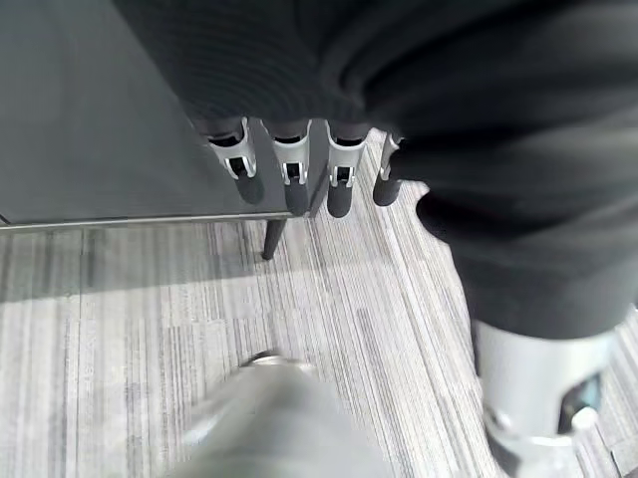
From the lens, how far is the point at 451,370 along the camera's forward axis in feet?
2.254

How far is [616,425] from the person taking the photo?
2.421 feet

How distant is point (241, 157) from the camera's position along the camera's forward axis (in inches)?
5.07

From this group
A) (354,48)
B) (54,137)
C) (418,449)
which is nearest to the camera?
(354,48)

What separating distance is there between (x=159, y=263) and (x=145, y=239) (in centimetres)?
6.4

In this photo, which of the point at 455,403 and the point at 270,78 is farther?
the point at 455,403

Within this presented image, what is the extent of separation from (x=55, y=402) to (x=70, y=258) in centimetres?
26.0

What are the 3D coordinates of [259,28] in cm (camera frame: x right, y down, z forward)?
(-1.2, -4.1, 5.5)

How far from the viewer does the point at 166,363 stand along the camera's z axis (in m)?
0.556

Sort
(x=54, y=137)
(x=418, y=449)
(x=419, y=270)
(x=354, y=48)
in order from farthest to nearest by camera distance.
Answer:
1. (x=419, y=270)
2. (x=418, y=449)
3. (x=54, y=137)
4. (x=354, y=48)

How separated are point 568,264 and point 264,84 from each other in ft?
0.236

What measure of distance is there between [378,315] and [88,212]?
554 mm

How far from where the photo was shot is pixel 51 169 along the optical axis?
31.5cm

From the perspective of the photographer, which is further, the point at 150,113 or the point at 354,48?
the point at 150,113

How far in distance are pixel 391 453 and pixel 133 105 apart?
2.182ft

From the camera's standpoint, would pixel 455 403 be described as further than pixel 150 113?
Yes

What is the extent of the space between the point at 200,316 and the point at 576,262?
2.066ft

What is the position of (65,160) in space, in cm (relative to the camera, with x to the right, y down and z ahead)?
(-26.1, -9.9, 31.0)

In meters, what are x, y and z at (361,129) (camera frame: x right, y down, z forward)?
(0.013, -0.046, 0.110)

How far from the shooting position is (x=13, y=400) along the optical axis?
1.576ft

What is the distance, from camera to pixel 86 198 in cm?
36.1

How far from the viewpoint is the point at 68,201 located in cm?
35.9

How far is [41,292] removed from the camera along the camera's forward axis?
22.02 inches
